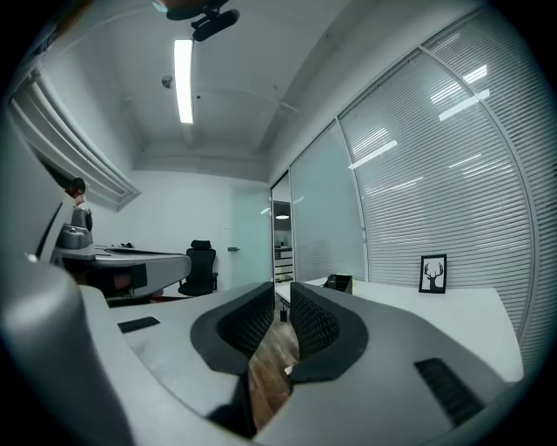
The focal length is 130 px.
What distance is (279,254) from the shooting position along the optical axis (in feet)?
8.892

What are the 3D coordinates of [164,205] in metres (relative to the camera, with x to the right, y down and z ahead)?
(-2.193, -0.283, 2.038)

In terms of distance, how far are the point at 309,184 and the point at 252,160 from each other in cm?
192.5

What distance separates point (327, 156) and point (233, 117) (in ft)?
6.771

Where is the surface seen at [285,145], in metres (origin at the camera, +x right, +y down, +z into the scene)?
(0.105, -1.315, 2.160)

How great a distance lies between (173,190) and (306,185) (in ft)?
8.143

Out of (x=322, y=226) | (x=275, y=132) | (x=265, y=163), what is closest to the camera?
(x=322, y=226)

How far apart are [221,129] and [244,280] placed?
10.178ft

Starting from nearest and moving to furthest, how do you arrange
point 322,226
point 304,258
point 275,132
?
point 322,226
point 304,258
point 275,132

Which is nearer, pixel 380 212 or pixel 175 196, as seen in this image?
pixel 380 212

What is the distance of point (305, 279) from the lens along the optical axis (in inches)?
61.55

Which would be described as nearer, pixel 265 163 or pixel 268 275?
pixel 268 275

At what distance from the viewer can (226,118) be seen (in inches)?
81.33

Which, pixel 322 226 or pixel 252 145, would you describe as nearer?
pixel 322 226

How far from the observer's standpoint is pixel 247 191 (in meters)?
2.675

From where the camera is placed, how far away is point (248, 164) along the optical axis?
284.0cm

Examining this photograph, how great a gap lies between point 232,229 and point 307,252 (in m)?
1.527

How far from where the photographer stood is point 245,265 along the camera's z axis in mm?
2420

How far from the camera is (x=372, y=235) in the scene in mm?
853

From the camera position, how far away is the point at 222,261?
7.428 ft

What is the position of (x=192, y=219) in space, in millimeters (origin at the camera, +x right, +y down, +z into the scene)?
(-1629, -17, 2204)

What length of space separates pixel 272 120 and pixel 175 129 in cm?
206.4

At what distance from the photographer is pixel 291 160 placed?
1.963 meters
